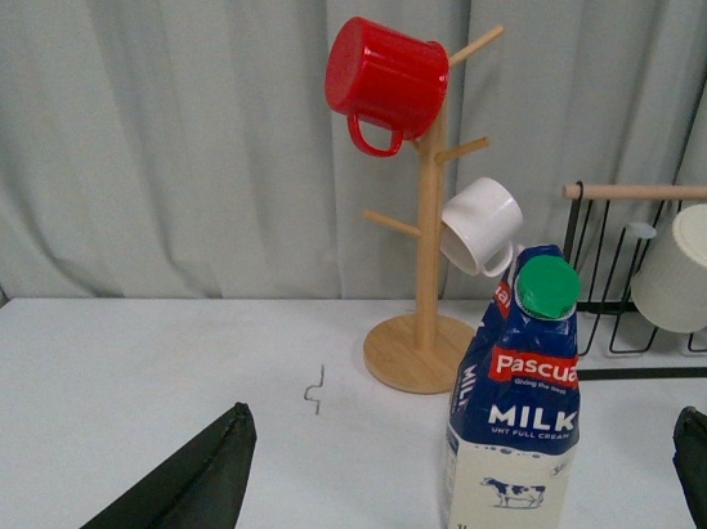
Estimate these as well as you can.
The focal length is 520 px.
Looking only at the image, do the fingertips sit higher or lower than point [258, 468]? higher
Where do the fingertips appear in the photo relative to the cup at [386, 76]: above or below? below
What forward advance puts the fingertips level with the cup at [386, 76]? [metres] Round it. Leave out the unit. 0.30
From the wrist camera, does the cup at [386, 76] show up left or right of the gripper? left
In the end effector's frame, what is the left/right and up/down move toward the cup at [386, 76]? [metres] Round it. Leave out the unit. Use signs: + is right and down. (-0.02, -0.03)
